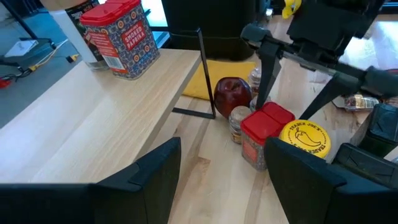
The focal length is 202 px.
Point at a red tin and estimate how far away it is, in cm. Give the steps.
Pixel: (119, 37)
Endpoints: (97, 48), (150, 29)
Apparent size = √((150 − 97)² + (48 − 29)²) = 56 px
Physical size ≈ 6.7 cm
Distance from the camera = focal length × physical size / apparent size = 202 × 6.7 / 56 = 24.2 cm
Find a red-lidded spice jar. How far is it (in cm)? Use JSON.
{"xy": [266, 125], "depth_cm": 26.1}
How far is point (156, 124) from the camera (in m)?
0.21
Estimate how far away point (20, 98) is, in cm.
211.7
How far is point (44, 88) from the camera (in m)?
2.14
